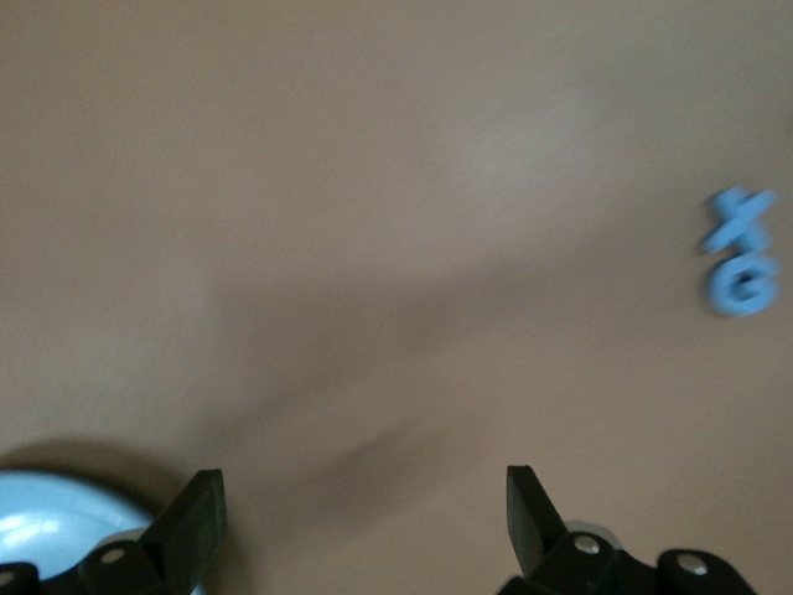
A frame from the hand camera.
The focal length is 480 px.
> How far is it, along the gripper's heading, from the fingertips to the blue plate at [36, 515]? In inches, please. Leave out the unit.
3.4
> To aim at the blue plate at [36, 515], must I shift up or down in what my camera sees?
down
